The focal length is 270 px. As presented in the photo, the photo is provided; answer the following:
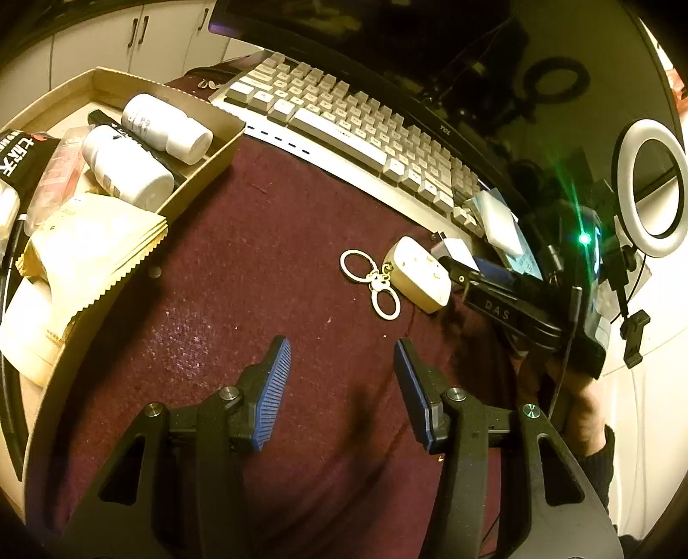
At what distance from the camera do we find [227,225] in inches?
6.26

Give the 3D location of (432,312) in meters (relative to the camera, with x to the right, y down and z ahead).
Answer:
(0.080, 0.026, 0.221)

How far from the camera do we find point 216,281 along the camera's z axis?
0.140m

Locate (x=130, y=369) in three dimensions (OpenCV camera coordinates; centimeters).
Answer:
(-10.2, 4.2, 9.4)

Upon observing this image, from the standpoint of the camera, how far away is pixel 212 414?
66mm

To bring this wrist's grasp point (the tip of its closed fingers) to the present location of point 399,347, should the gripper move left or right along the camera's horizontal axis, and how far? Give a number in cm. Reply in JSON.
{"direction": "right", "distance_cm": 2.6}

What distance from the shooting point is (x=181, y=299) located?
125 millimetres

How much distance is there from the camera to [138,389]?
92 mm

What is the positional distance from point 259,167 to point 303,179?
4.0cm

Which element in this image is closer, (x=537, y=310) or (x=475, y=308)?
(x=537, y=310)

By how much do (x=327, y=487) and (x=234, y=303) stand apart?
0.116m

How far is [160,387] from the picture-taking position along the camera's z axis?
0.099 meters

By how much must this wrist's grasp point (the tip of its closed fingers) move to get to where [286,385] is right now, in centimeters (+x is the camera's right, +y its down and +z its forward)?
(-2.9, 2.0, 0.4)

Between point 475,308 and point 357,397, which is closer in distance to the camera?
point 357,397

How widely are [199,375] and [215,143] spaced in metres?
0.163

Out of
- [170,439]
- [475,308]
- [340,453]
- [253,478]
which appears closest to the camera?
[170,439]

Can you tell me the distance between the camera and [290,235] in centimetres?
18.2

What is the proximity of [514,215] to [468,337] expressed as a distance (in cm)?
30.1

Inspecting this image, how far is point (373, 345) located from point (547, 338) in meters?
0.120

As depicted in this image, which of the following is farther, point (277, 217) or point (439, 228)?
point (439, 228)

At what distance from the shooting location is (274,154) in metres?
0.213

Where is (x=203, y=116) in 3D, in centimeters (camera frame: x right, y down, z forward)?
(-10.1, -12.3, 14.8)

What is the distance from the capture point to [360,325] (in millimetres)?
176

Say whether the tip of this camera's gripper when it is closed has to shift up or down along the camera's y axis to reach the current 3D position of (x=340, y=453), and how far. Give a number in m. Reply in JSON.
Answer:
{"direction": "down", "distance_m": 0.061}

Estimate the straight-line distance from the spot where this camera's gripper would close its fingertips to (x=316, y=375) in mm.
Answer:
27

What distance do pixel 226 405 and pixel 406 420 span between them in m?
0.131

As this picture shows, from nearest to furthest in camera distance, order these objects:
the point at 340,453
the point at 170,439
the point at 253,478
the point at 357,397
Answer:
the point at 170,439, the point at 253,478, the point at 340,453, the point at 357,397
